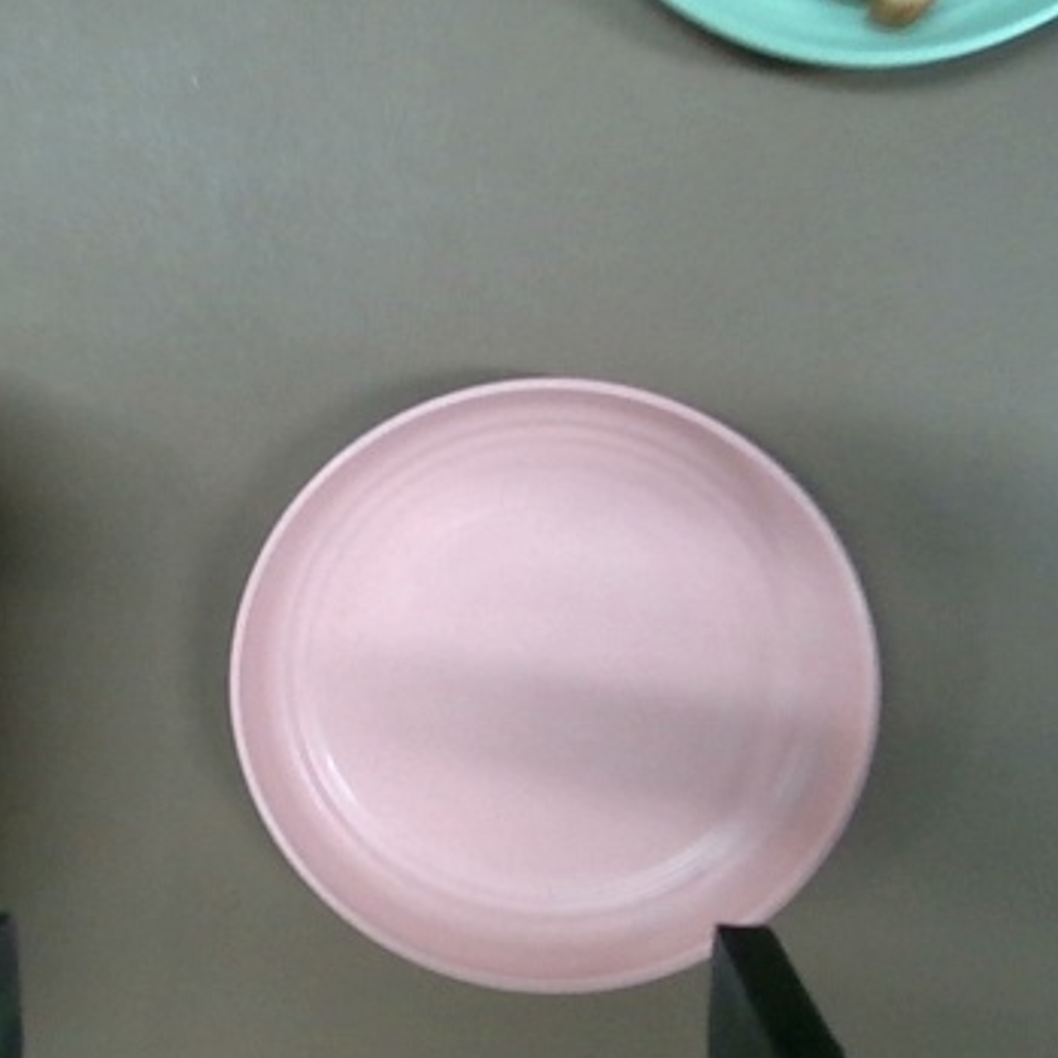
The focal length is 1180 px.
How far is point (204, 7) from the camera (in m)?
0.349
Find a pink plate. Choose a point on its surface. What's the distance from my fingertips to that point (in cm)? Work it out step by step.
Where the fingertips would meet: at (366, 987), depth ≈ 16.4 cm
Pink plate: at (556, 683), depth ≈ 38.3 cm
Ahead = object depth − fingertip depth = 38.3 − 16.4 = 21.9 cm
Right of the fingertips ≈ 4.8 cm
Down from the fingertips ≈ -1.7 cm
Distance = √(ahead² + right² + down²) = √(21.9² + 4.8² + (-1.7)²) = 22.5 cm
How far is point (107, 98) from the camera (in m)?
0.357
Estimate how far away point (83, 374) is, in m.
0.376
